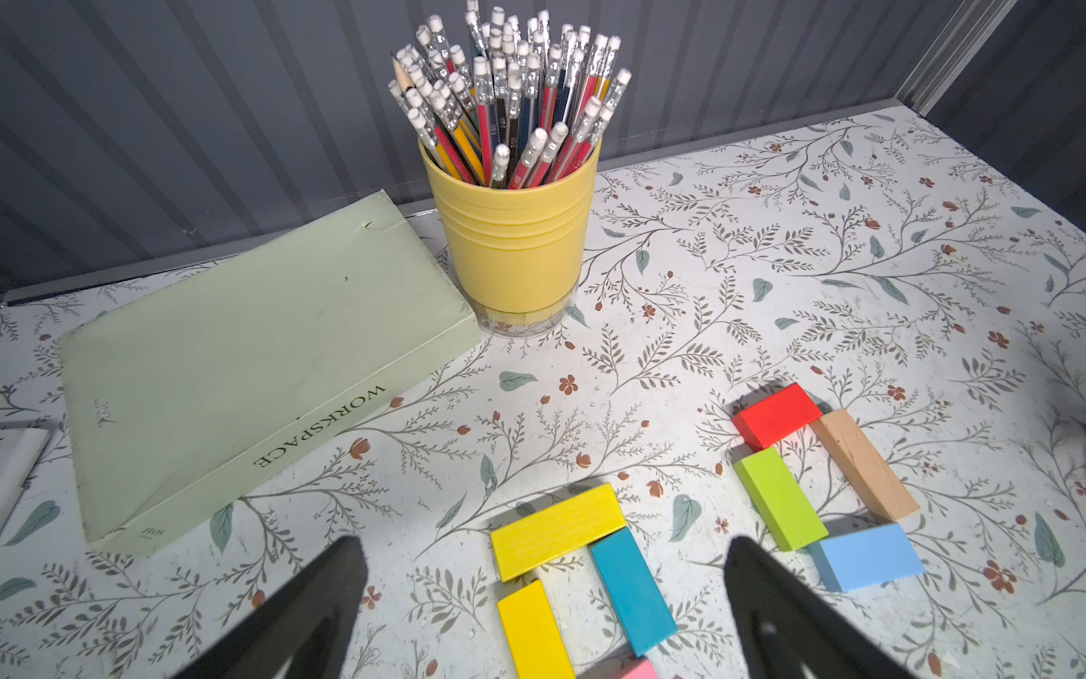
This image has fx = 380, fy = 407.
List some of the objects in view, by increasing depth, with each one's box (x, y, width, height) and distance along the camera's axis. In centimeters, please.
- pencil: [508, 128, 40, 62], 17.9 cm
- pencil: [525, 122, 43, 66], 18.2 cm
- pencil: [488, 144, 22, 45], 19.1 cm
- pencil: [544, 97, 57, 86], 19.4 cm
- pencil: [491, 55, 18, 86], 20.5 cm
- pencil: [505, 61, 18, 96], 21.8 cm
- pencil: [540, 45, 22, 87], 22.3 cm
- yellow wooden block: [498, 581, 77, 98], 22.8 cm
- blue wooden block: [591, 527, 87, 129], 23.2 cm
- blue wooden block: [807, 523, 118, 69], 24.9 cm
- yellow bucket: [420, 145, 179, 189], 25.2 cm
- yellow wooden block: [492, 484, 134, 97], 25.5 cm
- green wooden block: [734, 446, 94, 105], 25.9 cm
- natural wood block: [811, 410, 109, 113], 26.9 cm
- light green box: [59, 192, 421, 361], 27.2 cm
- red wooden block: [732, 384, 90, 68], 29.3 cm

